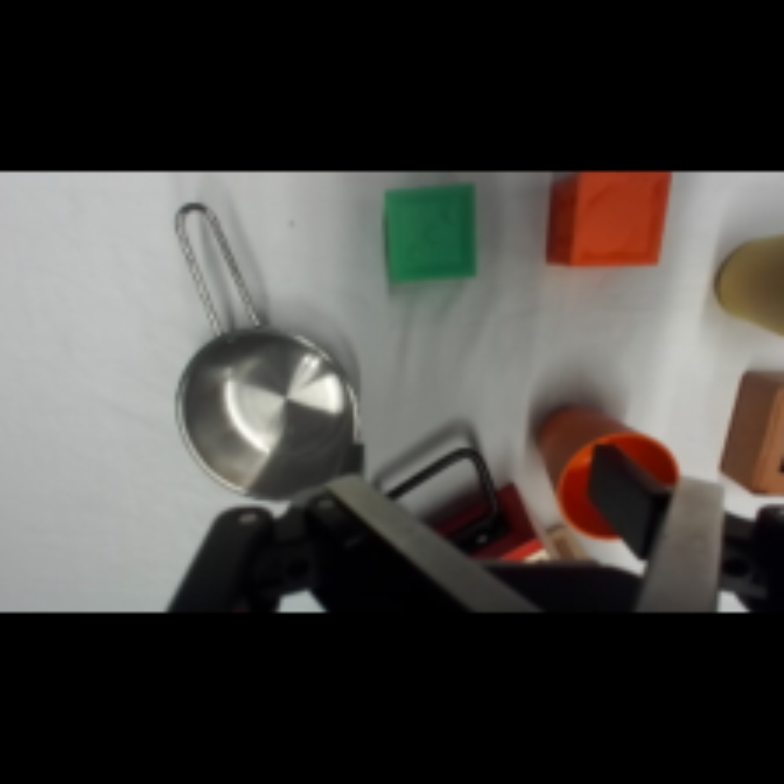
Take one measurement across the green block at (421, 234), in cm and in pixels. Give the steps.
True size ≈ 5.4 cm
Edges: (386, 234), (474, 234)
Size in the image = 474 − 386 = 88 px
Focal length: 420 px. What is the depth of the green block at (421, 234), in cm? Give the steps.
Distance from the camera = focal length × true size / size in the image = 420 × 5.4 / 88 = 25.8 cm
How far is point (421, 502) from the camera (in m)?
0.369
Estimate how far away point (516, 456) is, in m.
0.354
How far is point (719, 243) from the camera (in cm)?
30.2
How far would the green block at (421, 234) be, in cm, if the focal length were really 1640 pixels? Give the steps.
Distance from the camera = focal length × true size / size in the image = 1640 × 5.4 / 88 = 100.6 cm
